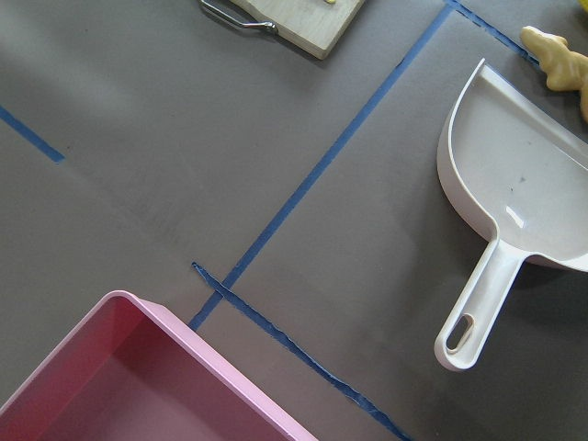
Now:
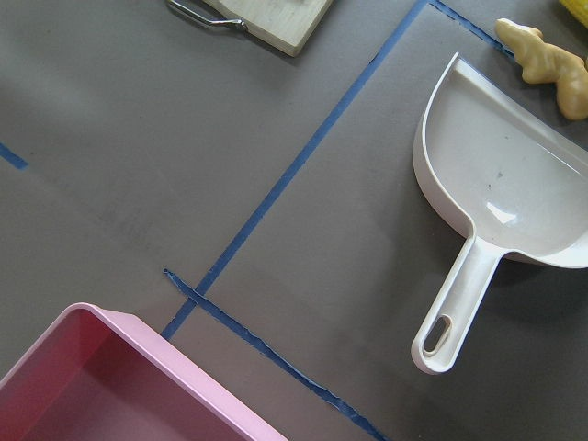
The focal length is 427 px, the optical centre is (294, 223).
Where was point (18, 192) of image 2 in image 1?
[55, 184]
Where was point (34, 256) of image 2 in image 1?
[68, 246]
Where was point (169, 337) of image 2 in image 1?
[196, 328]
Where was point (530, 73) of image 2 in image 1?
[554, 81]
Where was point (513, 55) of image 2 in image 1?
[537, 62]
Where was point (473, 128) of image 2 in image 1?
[497, 133]
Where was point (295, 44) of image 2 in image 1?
[324, 47]
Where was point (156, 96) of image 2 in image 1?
[188, 95]
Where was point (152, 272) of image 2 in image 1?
[181, 265]
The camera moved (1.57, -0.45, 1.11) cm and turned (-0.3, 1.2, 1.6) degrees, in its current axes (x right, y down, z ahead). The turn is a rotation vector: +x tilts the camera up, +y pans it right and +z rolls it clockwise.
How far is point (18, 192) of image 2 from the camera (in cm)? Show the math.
Same point in image 1: (55, 184)
Lens distortion: small
Without the rotation = (55, 184) rotated by (0.3, -1.2, -1.6) degrees = (42, 188)
Disparity in x = 42 - 18 = 24 px
Pixels from centre = 42 - 294 = -252 px
Depth = (focal length × move right - pixels from centre × move ahead) / disparity = (427 × 1.57 - (-252) × 1.11) / 24 = (670.39 - (-279.72)) / 24 = 950.11 / 24 = 39.6 cm
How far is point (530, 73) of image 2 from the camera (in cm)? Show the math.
Same point in image 1: (554, 81)
Lens distortion: small
Without the rotation = (554, 81) rotated by (0.3, -1.2, -1.6) degrees = (538, 73)
Disparity in x = 538 - 530 = 8 px, too small to triangulate
Depth by eye ≈ 44.2 cm
